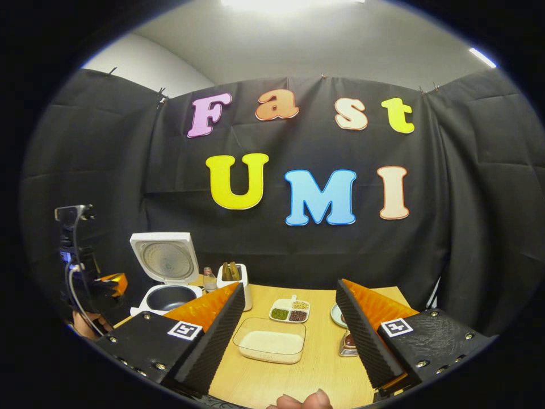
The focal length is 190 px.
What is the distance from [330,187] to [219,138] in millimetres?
641

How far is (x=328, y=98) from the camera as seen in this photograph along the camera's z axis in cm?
80.6

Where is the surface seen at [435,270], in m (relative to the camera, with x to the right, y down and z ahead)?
(0.848, 0.396, 0.602)

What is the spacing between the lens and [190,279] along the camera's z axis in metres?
0.585

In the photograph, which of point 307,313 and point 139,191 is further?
point 139,191

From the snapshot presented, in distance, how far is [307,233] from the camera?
2.816 feet

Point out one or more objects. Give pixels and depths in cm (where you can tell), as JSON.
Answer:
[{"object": "rice cooker", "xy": [166, 278], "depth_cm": 56.1}, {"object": "chopstick holder", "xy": [233, 280]}, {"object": "wooden table", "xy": [315, 370]}]

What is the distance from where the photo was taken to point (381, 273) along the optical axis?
0.777 m

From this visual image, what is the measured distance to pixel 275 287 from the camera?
817 millimetres

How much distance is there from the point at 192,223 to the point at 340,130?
0.949m

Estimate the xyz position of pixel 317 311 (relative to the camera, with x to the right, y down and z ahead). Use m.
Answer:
(0.170, 0.492, 0.601)

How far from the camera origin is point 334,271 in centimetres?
84.0

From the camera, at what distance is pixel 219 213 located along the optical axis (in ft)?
2.955

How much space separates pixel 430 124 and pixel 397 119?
0.233m

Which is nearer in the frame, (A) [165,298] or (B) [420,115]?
(A) [165,298]

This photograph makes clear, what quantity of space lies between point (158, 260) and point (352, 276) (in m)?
0.909

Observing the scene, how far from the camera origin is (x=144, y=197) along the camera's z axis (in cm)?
92.8
